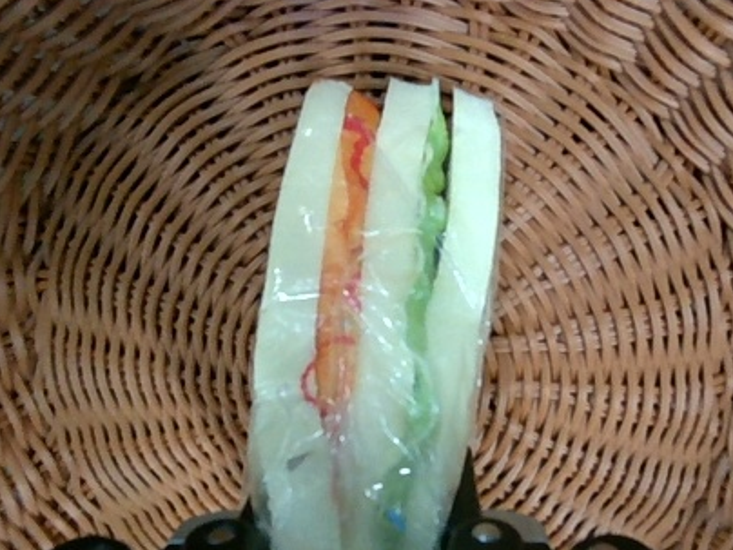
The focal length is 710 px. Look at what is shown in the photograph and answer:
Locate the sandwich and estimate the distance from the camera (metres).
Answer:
(376, 374), 0.142 metres

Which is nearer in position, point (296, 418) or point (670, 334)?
point (296, 418)

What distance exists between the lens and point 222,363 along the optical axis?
9.07 inches

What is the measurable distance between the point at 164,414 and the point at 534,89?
0.152 meters

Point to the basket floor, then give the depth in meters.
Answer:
(719, 300), 0.197 meters

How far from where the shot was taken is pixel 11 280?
22.4 cm

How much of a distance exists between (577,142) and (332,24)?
76mm

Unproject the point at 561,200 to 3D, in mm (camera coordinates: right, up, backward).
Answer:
(56, 21, -199)

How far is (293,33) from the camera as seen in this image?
19.8 cm

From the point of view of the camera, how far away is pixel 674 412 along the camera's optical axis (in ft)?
0.680

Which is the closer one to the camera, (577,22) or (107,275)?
(577,22)

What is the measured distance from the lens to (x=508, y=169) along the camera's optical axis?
0.197 metres

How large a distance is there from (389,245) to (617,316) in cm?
9.0

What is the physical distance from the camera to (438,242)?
15.4 cm

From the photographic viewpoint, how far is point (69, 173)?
0.714ft

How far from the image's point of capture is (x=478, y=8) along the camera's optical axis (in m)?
0.189

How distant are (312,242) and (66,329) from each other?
0.116m

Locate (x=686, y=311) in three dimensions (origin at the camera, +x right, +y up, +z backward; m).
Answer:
(0.094, -0.011, -0.199)

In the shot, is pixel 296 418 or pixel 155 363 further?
pixel 155 363
